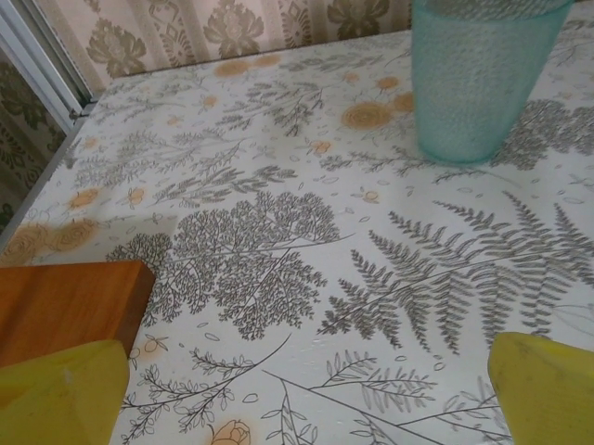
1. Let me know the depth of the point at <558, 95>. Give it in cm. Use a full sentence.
The depth of the point at <558, 95> is 28.3 centimeters.
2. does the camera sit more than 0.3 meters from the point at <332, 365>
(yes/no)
no
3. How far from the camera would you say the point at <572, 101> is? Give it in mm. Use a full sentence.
The point at <572, 101> appears at a camera distance of 275 millimeters.
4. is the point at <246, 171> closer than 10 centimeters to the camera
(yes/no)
no
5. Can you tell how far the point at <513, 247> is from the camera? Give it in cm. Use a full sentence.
In this image, the depth of the point at <513, 247> is roughly 19.8 centimeters.
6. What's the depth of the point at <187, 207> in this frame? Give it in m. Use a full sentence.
The distance from the camera to the point at <187, 207> is 0.259 meters.
